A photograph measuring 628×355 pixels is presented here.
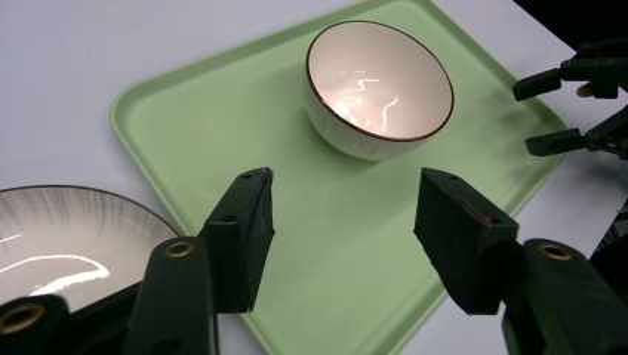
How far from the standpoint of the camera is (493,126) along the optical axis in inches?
13.33

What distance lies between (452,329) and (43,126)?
0.328 metres

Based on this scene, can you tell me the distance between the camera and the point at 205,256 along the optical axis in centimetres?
6.7

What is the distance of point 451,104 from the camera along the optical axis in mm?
240

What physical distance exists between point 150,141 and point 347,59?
171mm

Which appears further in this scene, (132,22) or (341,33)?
(132,22)

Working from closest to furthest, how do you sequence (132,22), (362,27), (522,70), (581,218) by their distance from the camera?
(362,27)
(132,22)
(581,218)
(522,70)

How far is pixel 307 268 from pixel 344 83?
0.524 feet

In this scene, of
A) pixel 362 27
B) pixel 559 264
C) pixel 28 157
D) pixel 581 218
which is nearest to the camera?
pixel 559 264

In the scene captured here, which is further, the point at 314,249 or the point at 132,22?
the point at 132,22

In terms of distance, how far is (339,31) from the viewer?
253 mm

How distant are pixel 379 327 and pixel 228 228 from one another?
187 millimetres

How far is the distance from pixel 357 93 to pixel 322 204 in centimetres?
10.5

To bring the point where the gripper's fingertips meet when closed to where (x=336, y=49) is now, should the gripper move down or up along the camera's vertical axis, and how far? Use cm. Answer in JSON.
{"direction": "up", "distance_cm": 11.3}

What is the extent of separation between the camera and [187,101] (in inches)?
10.32

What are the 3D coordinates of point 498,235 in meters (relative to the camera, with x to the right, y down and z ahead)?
(0.041, 0.013, 0.072)

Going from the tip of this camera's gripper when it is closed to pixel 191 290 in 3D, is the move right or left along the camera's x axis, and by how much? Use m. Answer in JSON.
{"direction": "left", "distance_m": 0.032}

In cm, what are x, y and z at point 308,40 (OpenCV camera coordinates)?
(-0.6, -14.0, 32.7)

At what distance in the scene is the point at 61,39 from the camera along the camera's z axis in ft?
0.853

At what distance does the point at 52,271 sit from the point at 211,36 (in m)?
0.227

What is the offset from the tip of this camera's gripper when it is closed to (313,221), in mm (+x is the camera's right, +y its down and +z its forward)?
(-10, 25, 130)

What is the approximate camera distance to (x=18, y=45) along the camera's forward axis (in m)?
0.248

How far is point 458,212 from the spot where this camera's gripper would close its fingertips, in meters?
0.042

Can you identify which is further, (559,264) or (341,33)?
(341,33)

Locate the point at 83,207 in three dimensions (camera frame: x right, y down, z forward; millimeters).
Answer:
(-138, 18, 191)

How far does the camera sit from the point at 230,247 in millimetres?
74

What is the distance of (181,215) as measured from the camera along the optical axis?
22.0 cm
